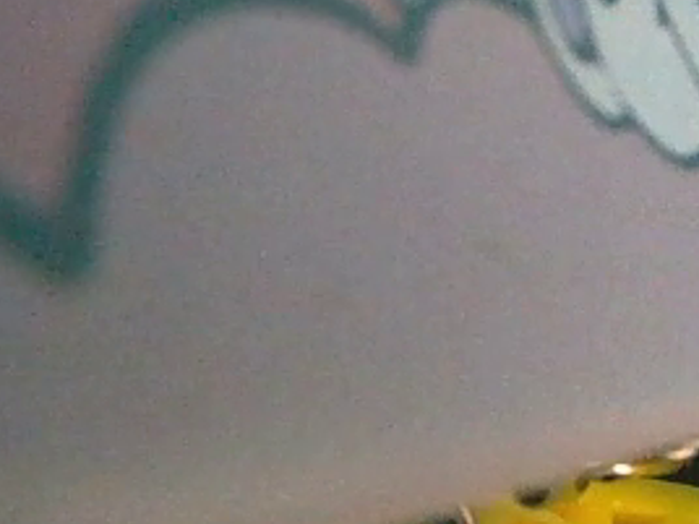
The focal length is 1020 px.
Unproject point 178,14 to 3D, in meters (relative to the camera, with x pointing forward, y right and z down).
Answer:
(0.048, -0.008, -0.012)

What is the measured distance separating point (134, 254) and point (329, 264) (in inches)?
0.44

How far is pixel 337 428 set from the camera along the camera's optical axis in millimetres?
50

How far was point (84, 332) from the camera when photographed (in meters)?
0.042

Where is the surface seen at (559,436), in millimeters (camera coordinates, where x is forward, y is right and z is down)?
(63, 13, 10)

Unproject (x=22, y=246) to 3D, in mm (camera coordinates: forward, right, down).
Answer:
(40, -13, -1)

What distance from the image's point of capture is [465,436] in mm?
56

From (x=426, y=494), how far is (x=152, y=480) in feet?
0.056

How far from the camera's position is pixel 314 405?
4.9 centimetres

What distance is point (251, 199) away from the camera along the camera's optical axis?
0.048 metres

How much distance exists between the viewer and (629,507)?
0.430 feet

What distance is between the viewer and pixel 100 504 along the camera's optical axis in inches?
1.62

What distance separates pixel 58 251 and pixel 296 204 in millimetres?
13

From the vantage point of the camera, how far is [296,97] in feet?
0.169

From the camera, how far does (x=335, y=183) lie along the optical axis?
0.171ft

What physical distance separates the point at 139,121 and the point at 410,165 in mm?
17
